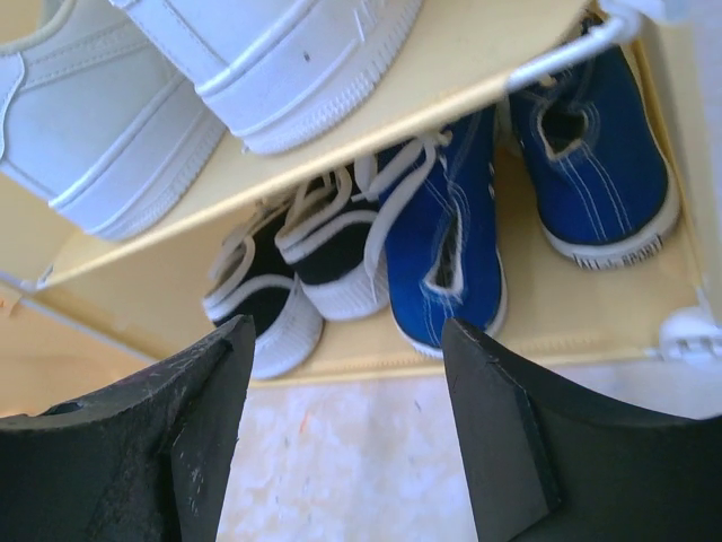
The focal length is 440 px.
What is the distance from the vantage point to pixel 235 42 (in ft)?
0.478

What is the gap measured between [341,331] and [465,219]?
0.473 feet

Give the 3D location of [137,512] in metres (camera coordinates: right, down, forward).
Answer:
(-0.035, 0.037, 0.067)

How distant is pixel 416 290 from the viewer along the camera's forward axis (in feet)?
0.767

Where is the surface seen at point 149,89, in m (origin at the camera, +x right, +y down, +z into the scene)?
(-0.104, -0.091, 0.215)

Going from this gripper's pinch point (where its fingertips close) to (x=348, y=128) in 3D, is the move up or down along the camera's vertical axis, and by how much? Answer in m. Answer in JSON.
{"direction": "up", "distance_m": 0.071}

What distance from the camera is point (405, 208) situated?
273mm

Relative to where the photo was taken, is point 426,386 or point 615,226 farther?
point 426,386

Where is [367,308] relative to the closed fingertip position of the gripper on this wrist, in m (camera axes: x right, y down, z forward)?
(0.008, 0.004, 0.160)

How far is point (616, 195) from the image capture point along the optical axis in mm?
201

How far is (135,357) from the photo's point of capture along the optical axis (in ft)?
1.095

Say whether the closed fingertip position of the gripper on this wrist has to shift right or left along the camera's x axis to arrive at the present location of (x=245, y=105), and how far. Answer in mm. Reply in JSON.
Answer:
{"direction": "left", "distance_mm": 39}

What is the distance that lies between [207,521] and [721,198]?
0.155 m

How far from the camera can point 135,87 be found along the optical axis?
21.0 centimetres

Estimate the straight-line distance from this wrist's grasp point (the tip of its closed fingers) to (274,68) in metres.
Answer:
0.094

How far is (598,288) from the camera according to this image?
0.771ft

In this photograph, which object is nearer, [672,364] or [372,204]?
[672,364]

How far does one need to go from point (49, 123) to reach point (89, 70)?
0.030m

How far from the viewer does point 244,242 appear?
358mm

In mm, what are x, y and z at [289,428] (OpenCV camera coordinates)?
(-52, 111, 319)

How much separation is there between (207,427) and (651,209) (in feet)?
0.707

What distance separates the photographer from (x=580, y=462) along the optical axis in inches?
2.52

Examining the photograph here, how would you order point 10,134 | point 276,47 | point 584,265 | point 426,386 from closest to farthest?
point 276,47
point 10,134
point 584,265
point 426,386

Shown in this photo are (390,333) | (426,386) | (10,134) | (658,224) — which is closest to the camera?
(10,134)

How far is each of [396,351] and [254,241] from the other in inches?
5.89

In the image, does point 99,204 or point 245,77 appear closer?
point 245,77

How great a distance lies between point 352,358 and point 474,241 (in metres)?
0.131
